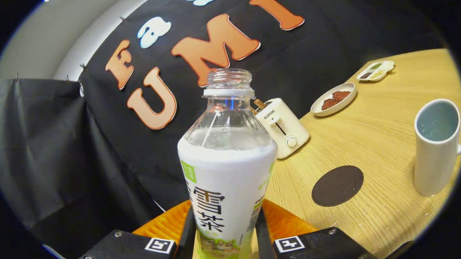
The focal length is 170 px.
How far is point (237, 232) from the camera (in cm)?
9.6
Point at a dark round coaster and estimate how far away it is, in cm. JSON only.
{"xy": [338, 186], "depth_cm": 18.5}
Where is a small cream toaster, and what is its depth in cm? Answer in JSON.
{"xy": [285, 127], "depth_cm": 40.3}
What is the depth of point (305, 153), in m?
0.351
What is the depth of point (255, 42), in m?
0.631
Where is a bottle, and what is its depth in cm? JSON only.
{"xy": [225, 184], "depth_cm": 7.9}
